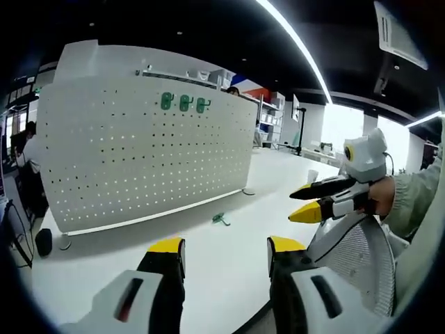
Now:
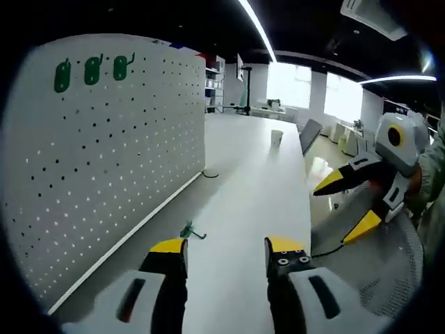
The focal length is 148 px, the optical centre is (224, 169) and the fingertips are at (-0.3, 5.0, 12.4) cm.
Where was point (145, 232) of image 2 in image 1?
[185, 213]
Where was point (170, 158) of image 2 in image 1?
[218, 171]
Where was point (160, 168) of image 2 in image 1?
[207, 176]
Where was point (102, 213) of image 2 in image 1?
[150, 191]
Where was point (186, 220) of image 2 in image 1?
[219, 213]
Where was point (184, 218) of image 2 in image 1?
[218, 212]
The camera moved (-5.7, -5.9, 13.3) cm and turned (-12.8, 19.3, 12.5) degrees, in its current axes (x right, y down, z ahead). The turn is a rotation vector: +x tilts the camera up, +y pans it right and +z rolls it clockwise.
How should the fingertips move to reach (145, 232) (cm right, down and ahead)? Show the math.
Same point in image 1: (185, 213)
Lens distortion: too large to triangulate
Depth ≈ 25.9 cm
Right of the camera ≈ -16.8 cm
Down from the camera ≈ 13.3 cm
From the fingertips = (right, down, depth) − fingertips = (-16.8, 13.3, 25.9) − (-0.3, 5.0, 12.4) = (-16.5, 8.3, 13.5) cm
Between the fingers? no
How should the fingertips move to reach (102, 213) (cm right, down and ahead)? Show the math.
Same point in image 1: (150, 191)
Lens distortion: too large to triangulate
Depth ≈ 17.9 cm
Right of the camera ≈ -21.0 cm
Down from the camera ≈ 7.5 cm
From the fingertips = (right, down, depth) − fingertips = (-21.0, 7.5, 17.9) − (-0.3, 5.0, 12.4) = (-20.7, 2.5, 5.5) cm
Between the fingers? no
